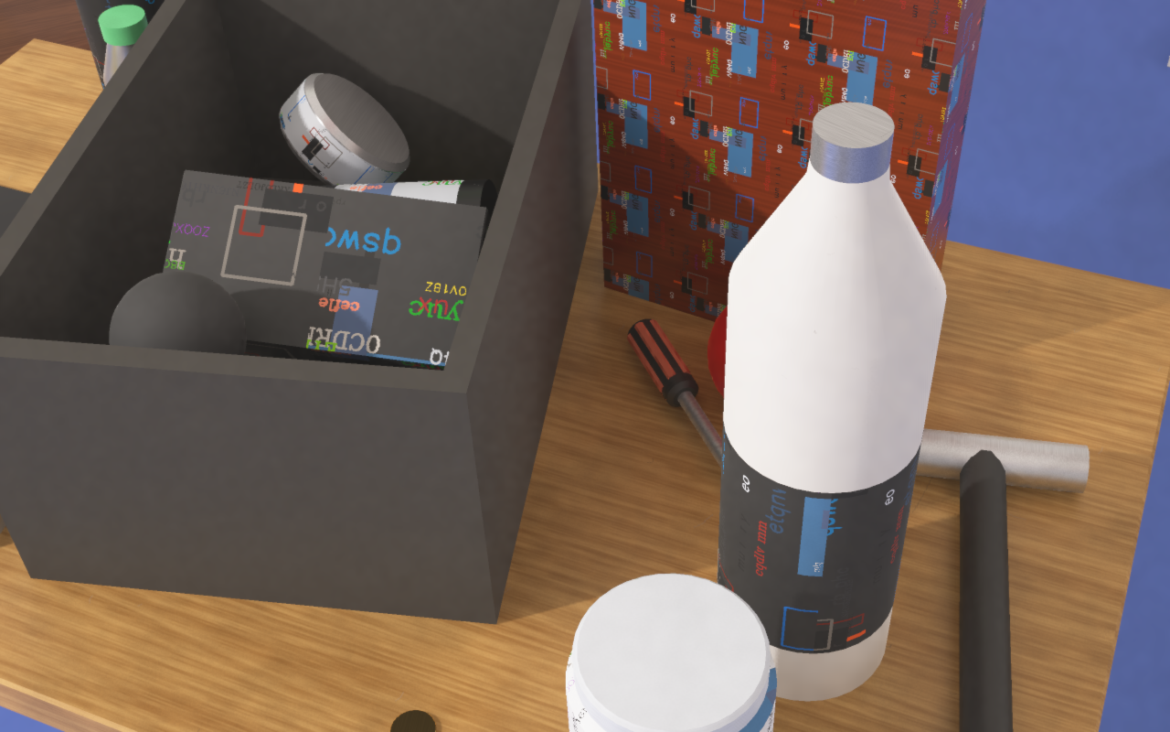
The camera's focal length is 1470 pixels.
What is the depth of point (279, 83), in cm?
100.2
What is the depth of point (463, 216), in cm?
78.2
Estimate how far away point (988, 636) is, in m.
0.721
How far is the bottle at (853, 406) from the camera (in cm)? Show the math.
True size ~ 8.4 cm
Endpoints: (724, 384), (924, 418)
Size in the image = sqrt((924 - 724)**2 + (418 - 384)**2) = 203 px
Depth = focal length * true size / size in the image = 1470 * 8.4 / 203 = 60.8 cm
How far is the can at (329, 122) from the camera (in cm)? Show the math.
True size ~ 8.1 cm
Endpoints: (297, 90), (389, 182)
Size in the image = sqrt((389 - 297)**2 + (182 - 90)**2) = 130 px
Depth = focal length * true size / size in the image = 1470 * 8.1 / 130 = 91.6 cm
